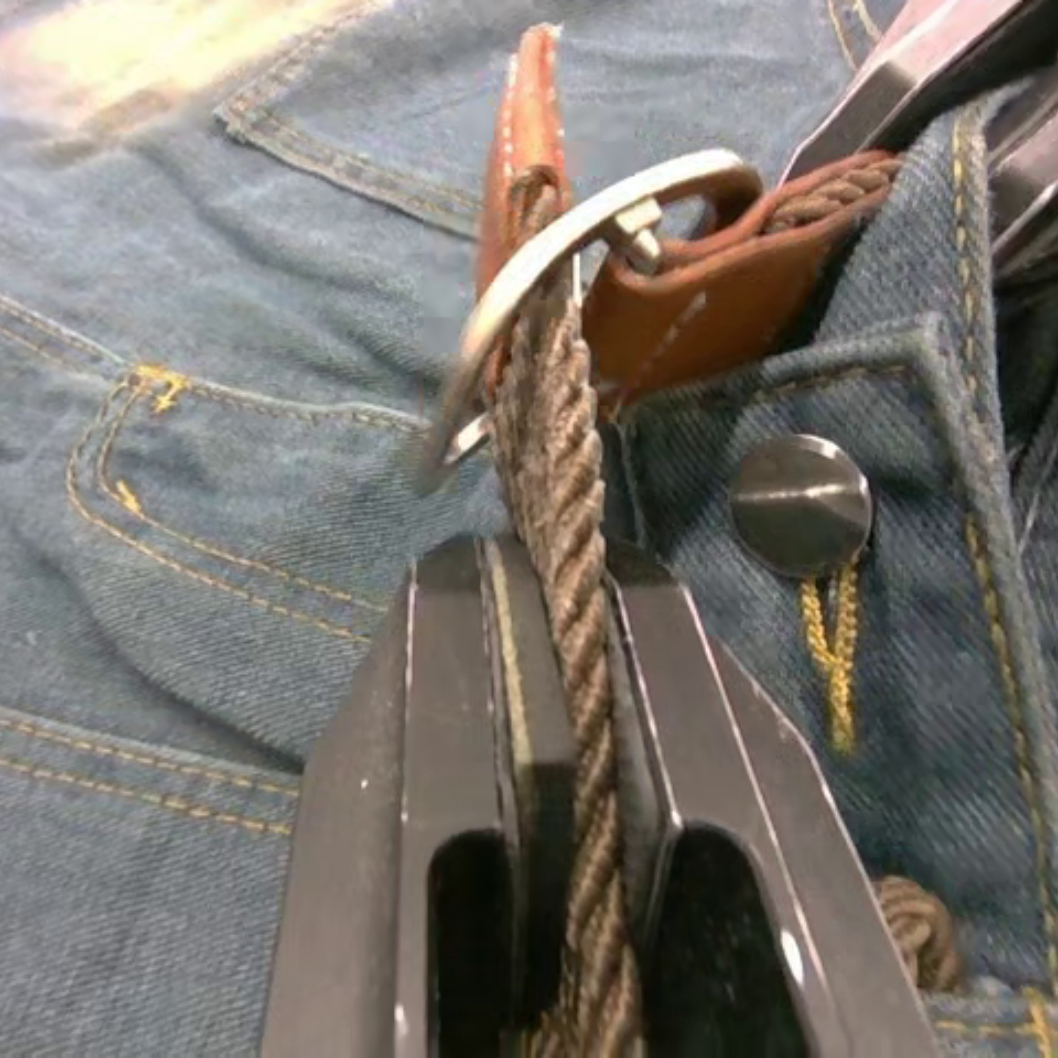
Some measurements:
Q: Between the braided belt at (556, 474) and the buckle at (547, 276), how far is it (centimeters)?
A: 1.9 centimeters
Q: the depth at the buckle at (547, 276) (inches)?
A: 3.2 inches
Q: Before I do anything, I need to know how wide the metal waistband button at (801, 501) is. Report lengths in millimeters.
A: 15 millimeters
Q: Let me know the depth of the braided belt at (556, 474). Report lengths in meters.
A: 0.074 meters
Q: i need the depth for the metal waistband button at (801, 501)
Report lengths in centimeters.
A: 9.5 centimeters
